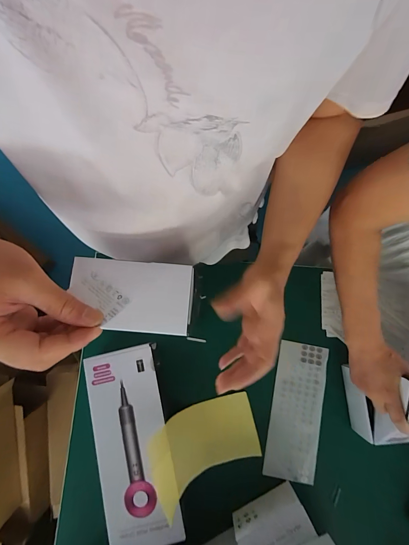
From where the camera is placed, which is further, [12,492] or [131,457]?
[12,492]

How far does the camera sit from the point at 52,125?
219mm

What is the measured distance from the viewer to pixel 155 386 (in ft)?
1.828

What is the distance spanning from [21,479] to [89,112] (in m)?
0.999

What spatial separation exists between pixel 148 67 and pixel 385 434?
2.118 ft

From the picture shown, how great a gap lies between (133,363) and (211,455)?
9.48 inches

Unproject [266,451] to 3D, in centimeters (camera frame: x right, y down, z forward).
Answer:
(13.3, 38.4, 60.0)

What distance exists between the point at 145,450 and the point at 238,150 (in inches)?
21.28

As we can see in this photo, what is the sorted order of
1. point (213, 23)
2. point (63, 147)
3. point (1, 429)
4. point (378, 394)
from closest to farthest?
1. point (213, 23)
2. point (63, 147)
3. point (378, 394)
4. point (1, 429)

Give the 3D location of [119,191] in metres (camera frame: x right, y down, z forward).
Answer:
(-0.083, -0.079, 0.273)

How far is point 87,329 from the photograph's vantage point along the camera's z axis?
233 millimetres

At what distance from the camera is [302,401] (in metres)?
0.623

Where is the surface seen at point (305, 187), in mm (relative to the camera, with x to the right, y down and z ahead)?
(138, -116, 382)

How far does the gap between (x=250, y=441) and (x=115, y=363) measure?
0.327 meters

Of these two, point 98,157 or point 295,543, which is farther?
point 295,543

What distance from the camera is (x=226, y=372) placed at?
1.194 feet

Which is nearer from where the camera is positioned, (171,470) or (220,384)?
(220,384)

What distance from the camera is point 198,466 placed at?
54.4 cm

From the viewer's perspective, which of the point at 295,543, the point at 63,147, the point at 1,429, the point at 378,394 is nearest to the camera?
the point at 63,147

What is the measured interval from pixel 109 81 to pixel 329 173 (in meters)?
0.291

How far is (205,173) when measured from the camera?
292 millimetres

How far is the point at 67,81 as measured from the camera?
197mm

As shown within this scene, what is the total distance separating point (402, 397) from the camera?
1.439 feet
